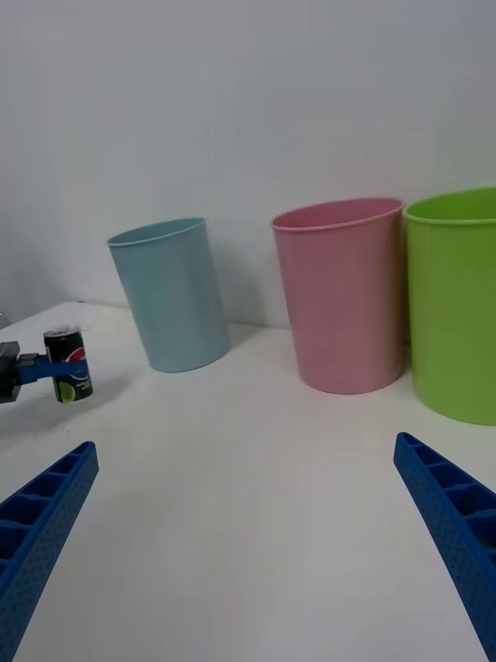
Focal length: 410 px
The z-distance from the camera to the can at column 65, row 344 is 22 inches.
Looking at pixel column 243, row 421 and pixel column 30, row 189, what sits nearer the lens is pixel column 243, row 421.
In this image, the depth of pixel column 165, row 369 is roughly 26 inches.
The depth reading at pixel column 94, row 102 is 29 inches.
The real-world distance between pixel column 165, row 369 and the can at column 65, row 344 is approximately 7 inches.
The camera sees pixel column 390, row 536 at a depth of 13 inches.
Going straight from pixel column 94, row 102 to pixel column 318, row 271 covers 23 inches.
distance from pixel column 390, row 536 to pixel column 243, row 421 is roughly 9 inches
